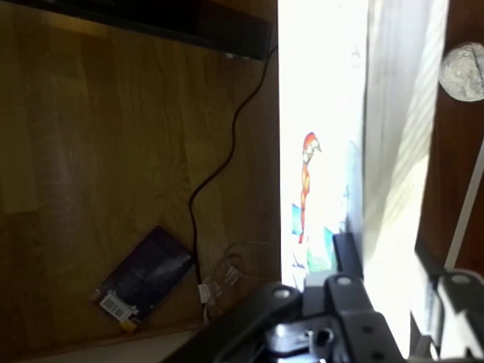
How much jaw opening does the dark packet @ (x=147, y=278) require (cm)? 11.0 centimetres
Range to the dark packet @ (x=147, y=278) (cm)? 88.4 centimetres
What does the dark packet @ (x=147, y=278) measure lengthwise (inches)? 7.7 inches
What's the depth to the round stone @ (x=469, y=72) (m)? 0.449 metres
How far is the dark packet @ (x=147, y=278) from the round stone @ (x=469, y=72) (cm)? 70.9 centimetres
